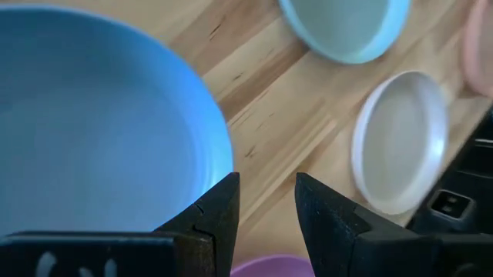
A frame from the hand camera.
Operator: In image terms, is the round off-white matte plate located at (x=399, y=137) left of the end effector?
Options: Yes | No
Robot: No
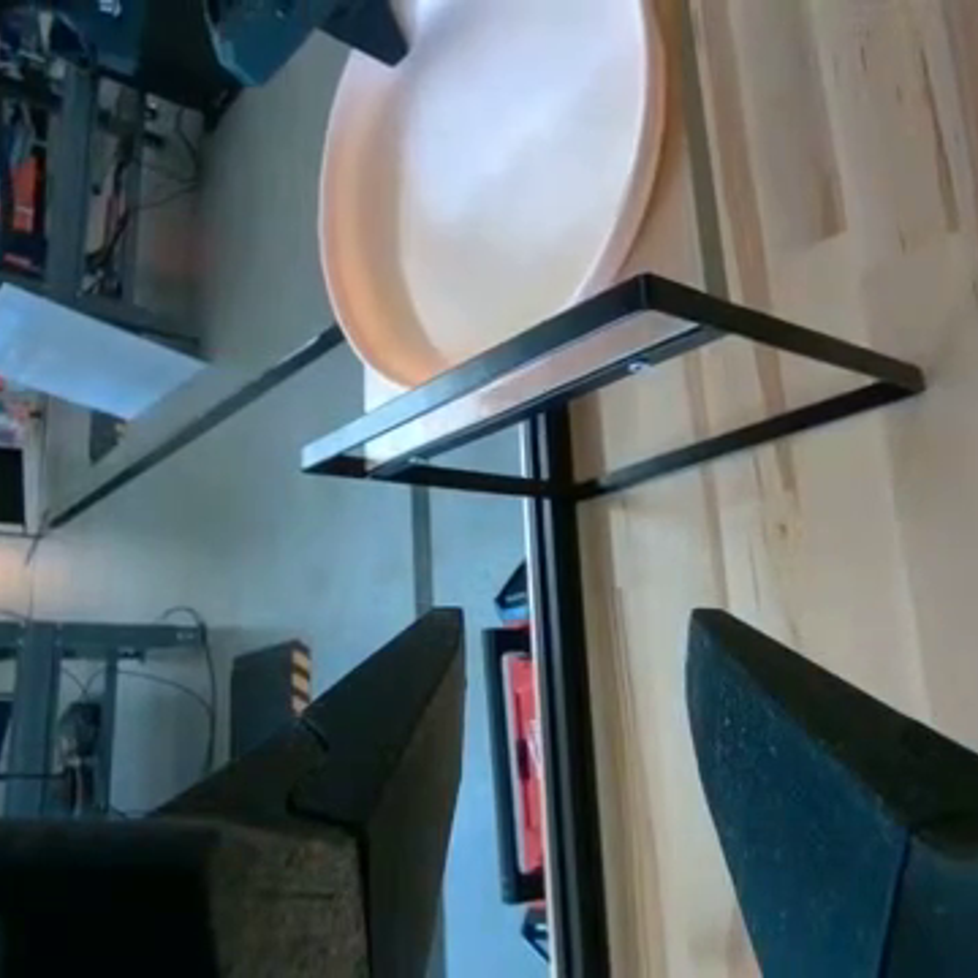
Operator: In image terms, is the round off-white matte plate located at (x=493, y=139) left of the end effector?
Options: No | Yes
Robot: Yes
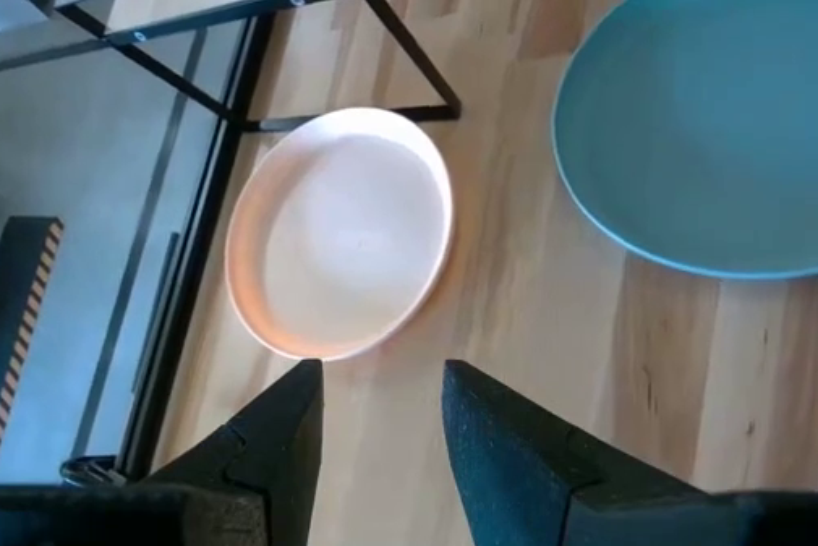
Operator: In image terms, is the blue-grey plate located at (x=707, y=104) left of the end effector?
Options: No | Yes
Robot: No
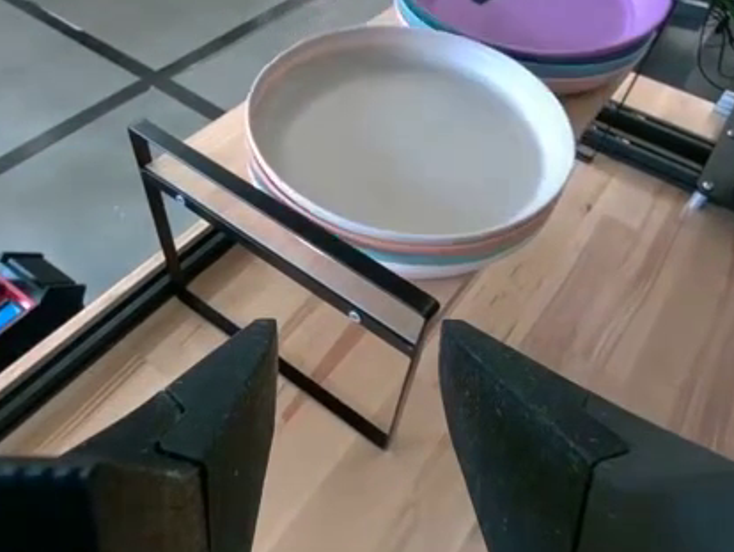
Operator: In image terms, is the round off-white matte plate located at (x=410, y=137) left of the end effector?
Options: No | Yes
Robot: No
